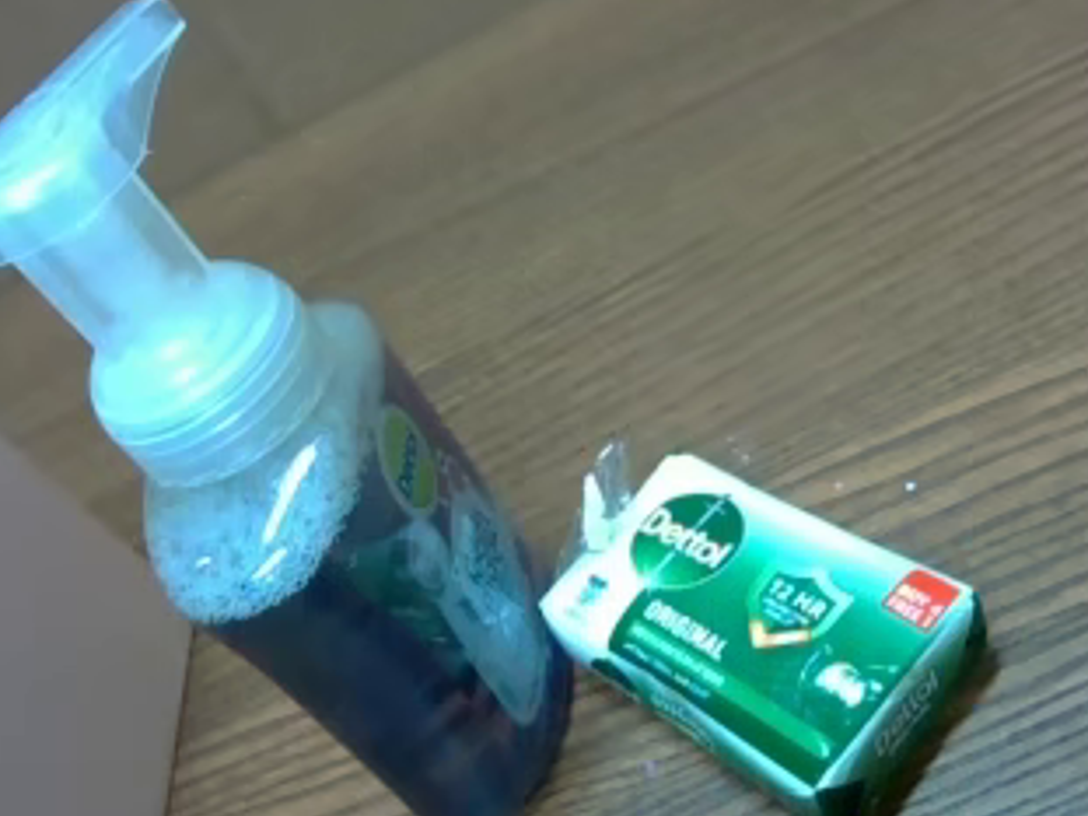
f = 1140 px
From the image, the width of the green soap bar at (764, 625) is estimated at 5 cm.
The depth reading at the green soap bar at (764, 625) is 24 cm.
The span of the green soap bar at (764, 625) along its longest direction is 9 cm.
